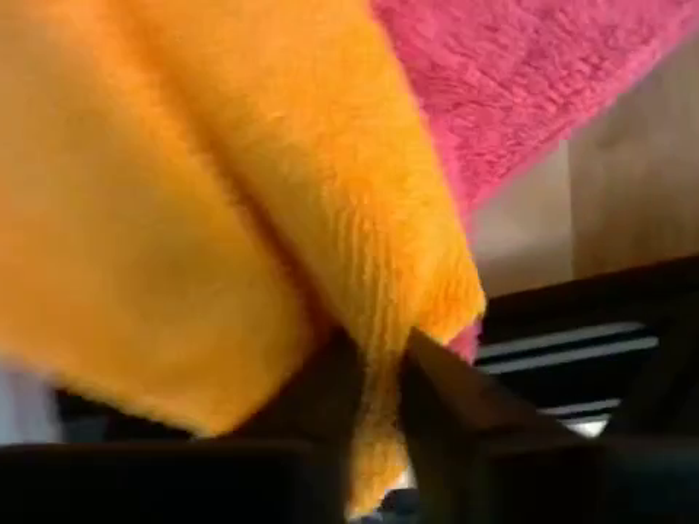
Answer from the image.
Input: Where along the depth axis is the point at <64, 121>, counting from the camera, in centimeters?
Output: 10 centimeters
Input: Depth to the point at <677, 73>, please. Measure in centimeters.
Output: 13 centimeters
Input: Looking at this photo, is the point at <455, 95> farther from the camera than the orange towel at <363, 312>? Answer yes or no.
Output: yes
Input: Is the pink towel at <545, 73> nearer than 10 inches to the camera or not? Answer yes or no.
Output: yes
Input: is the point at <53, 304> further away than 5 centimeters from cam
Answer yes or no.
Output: yes
